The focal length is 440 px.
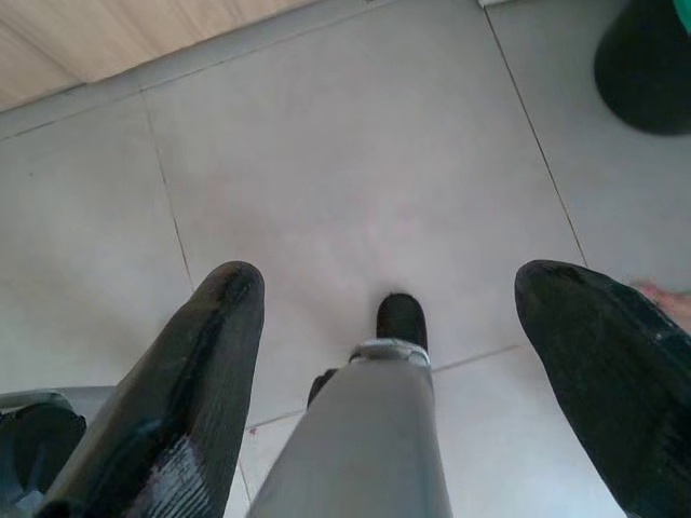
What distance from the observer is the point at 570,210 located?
63.4 centimetres

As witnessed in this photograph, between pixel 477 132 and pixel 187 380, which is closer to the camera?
pixel 187 380

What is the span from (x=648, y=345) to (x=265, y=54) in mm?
744

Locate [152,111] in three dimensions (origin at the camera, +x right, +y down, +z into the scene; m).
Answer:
(-0.317, -0.231, 0.721)

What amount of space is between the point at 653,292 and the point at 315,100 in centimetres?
56.8

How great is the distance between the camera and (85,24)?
58.3cm

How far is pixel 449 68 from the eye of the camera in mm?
673

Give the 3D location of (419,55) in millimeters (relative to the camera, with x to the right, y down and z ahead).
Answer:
(118, -306, 679)

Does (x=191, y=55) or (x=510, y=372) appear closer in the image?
(x=510, y=372)

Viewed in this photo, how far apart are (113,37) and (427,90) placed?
1.523 feet

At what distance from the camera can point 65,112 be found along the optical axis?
2.428ft

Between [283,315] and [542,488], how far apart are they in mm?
432

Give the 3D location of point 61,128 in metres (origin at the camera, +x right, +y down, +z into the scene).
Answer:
(-0.481, -0.207, 0.739)

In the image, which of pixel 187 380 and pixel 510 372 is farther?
pixel 510 372

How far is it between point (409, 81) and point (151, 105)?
42.5cm

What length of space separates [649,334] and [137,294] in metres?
0.732

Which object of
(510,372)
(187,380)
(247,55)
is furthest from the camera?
(247,55)

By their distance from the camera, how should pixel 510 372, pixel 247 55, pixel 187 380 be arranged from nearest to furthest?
pixel 187 380 → pixel 510 372 → pixel 247 55

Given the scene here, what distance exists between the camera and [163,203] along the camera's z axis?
703mm

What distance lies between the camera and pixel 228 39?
715 mm

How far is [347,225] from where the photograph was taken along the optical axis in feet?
2.177

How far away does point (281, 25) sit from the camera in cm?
70.7

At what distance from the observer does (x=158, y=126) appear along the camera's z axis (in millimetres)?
717
